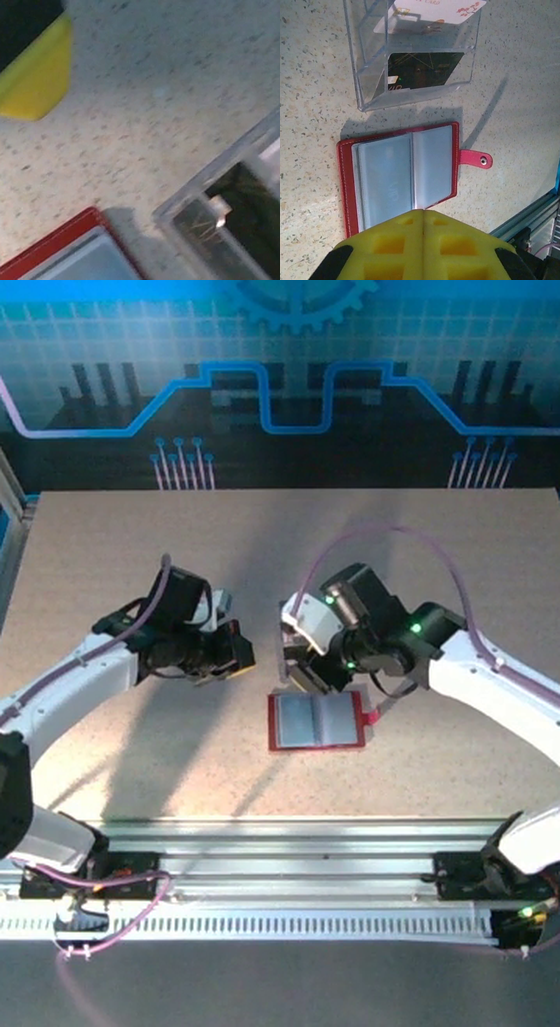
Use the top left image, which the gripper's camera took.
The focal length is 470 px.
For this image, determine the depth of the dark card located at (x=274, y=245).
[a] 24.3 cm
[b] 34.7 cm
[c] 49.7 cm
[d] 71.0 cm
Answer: a
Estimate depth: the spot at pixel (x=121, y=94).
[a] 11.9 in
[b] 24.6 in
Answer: a
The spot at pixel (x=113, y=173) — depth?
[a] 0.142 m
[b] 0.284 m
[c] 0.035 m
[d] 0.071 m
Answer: b
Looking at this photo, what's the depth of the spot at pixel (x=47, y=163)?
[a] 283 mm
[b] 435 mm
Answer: a
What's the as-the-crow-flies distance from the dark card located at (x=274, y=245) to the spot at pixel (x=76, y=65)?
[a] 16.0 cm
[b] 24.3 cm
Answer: a
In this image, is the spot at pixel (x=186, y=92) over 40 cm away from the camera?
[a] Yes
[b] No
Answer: b
